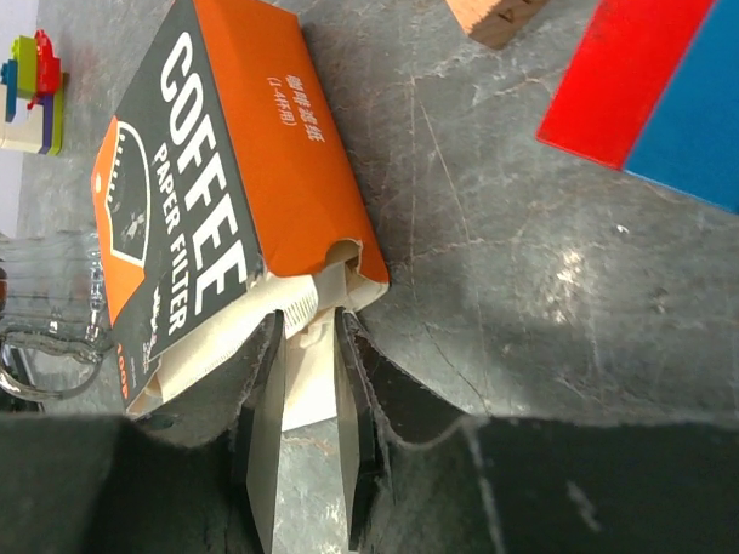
> How far laterally do the gripper fingers have to travel to be aligned with the red block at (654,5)? Answer in millimeters. No need to be exact. Answer in a sentence.
In the left-right direction, the red block is displaced from the claw by 61 millimetres right.
> Is the orange box at (236,232) on the gripper's right or left side? Answer in a sentence.
To center on the orange box at (236,232), the arm must translate left.
> Quick check: fingertips to the orange box at (236,232), along the approach axis, how far? Answer in millimeters. No need to be exact. Answer in a sentence.
Moving straight along its axis, the tool tip reaches the level of the orange box at (236,232) after 28 millimetres.
> How far to go forward till I'm level with the red block? Answer in millimeters. No need to be exact. Answer in a sentence.
In the pointing direction, the distance still to close between the jaws and the red block is 10 millimetres.
